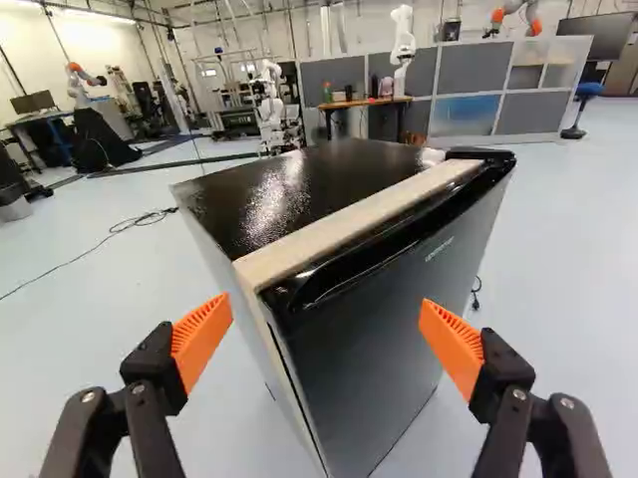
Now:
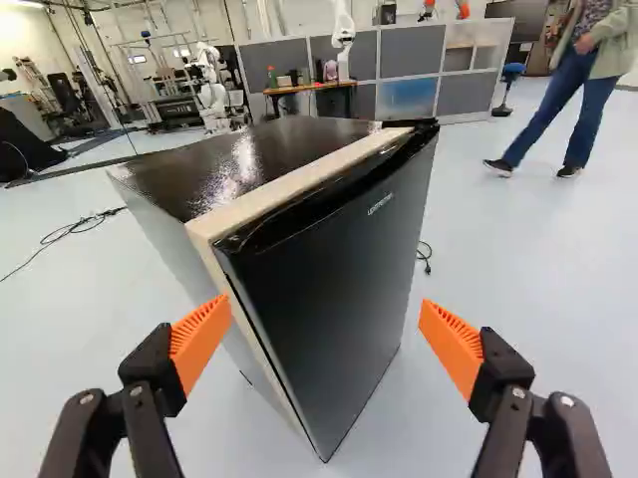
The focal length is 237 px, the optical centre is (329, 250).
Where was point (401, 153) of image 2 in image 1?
[466, 194]
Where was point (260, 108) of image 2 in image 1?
[313, 121]
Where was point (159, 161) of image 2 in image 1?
[214, 183]
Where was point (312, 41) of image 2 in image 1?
[370, 58]
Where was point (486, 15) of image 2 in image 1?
[559, 32]
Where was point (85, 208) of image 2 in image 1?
[149, 204]
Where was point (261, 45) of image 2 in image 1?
[321, 62]
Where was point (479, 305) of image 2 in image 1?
[534, 355]
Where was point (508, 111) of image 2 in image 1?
[581, 133]
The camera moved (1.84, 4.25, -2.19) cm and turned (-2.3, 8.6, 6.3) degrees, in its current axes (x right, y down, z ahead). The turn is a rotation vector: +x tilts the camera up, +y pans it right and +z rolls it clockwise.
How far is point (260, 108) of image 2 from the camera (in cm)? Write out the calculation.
In image 1: (313, 121)
Lens distortion: small
With the camera's turn undone = (313, 121) rotated by (2.3, -8.6, -6.3) degrees = (260, 109)
Disparity in y = 109 − 108 = 1 px, too small to triangulate
Depth by eye ≈ 301.2 cm
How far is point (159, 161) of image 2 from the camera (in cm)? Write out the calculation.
In image 1: (214, 183)
Lens distortion: small
With the camera's turn undone = (214, 183) rotated by (2.3, -8.6, -6.3) degrees = (156, 182)
Disparity in y = 182 − 161 = 21 px
Pixels from centre = 182 − 250 = -68 px
Depth = (focal length × move down − pixels from centre × move ahead) / disparity = (237 × 4.25 − (-68) × (-2.19)) / 21 = (1007.25 − 148.92) / 21 = 858.33 / 21 = 40.9 cm
